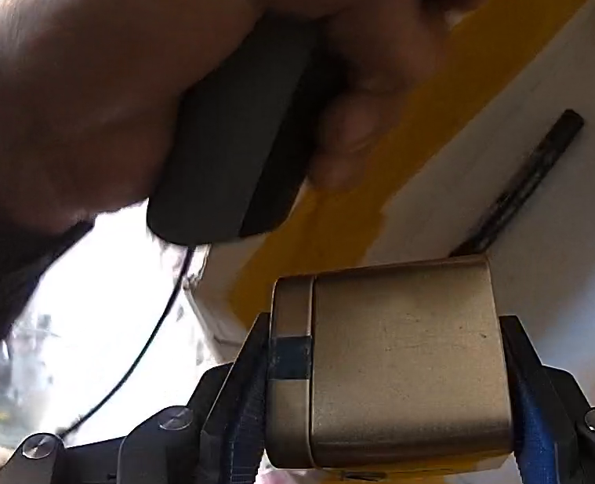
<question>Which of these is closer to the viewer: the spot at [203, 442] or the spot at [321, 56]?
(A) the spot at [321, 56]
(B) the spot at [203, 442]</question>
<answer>(B)</answer>
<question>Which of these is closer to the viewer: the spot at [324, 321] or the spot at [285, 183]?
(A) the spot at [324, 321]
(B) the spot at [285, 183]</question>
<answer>(A)</answer>
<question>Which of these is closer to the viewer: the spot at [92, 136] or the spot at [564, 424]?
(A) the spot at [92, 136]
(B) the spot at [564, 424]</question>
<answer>(B)</answer>
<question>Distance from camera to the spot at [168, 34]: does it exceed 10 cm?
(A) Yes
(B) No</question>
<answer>(B)</answer>
